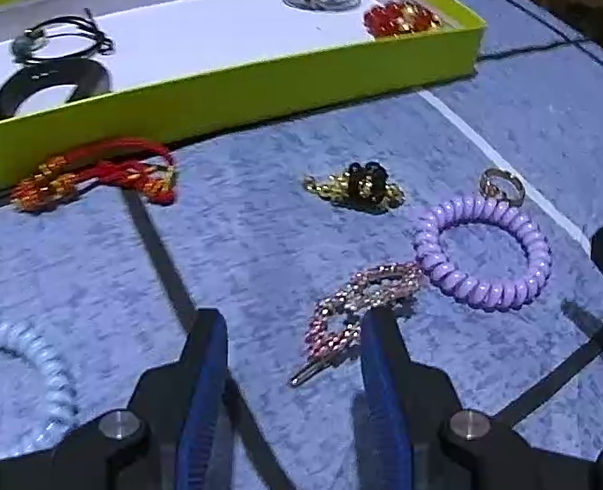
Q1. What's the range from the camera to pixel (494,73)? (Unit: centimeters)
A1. 28.2

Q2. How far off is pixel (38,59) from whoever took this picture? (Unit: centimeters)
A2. 25.1

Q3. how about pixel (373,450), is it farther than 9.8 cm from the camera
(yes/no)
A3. yes

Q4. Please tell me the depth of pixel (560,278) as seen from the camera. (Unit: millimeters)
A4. 188

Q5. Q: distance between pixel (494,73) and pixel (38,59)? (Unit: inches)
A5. 10.2

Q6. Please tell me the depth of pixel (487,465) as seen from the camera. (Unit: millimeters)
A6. 72

